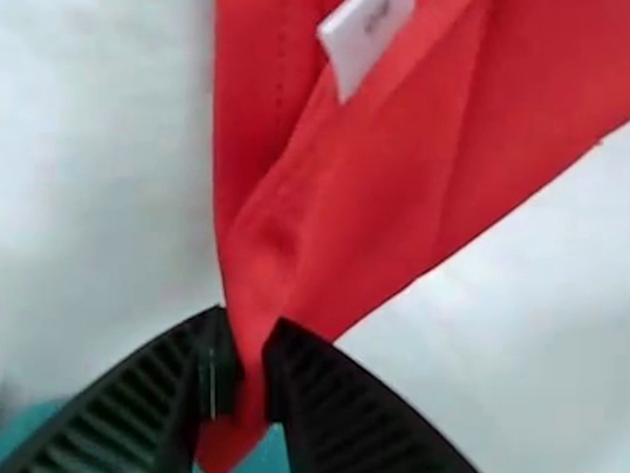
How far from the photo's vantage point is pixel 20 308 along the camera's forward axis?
15.8cm

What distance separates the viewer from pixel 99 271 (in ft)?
0.51

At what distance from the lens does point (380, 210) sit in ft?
0.47

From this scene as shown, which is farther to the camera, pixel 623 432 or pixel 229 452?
pixel 623 432

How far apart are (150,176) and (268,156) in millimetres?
28

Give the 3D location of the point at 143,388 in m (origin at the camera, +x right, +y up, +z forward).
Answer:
(-0.027, -0.024, 0.107)

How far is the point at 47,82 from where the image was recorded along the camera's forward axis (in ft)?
0.45

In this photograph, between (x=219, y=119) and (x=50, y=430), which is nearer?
(x=50, y=430)

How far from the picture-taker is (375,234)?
147 millimetres

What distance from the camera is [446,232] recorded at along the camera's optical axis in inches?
5.99

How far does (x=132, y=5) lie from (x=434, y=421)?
0.13 metres

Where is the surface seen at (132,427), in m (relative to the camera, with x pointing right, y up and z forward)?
(-0.026, -0.027, 0.098)

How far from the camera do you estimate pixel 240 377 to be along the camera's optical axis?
130 mm

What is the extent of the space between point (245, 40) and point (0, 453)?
0.11m

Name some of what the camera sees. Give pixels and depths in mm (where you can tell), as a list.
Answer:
- white tag (373,16)
- red shirt (406,124): 136 mm

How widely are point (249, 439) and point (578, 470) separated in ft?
0.36

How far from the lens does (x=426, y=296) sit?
170 mm

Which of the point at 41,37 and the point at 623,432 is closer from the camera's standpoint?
the point at 41,37
